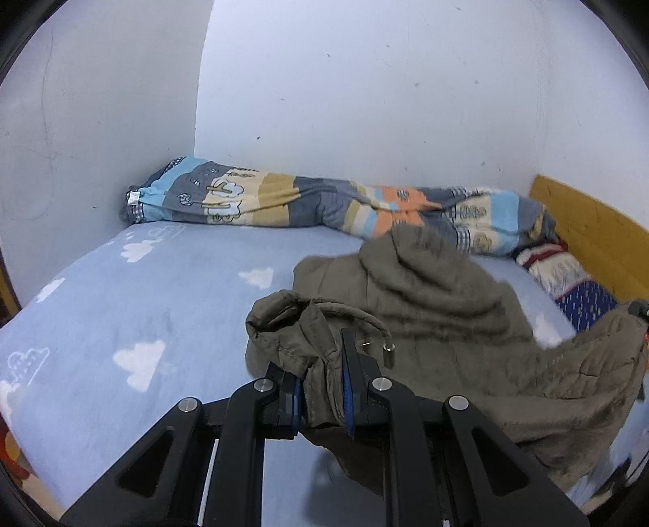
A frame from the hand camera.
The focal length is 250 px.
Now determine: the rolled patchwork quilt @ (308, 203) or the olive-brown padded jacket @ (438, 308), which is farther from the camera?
rolled patchwork quilt
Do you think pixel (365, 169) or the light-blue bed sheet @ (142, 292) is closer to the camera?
light-blue bed sheet @ (142, 292)
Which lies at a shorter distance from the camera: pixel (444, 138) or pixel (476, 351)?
pixel (476, 351)
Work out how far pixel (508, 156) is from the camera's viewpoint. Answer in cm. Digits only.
100.2
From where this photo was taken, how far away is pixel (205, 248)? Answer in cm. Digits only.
60.8
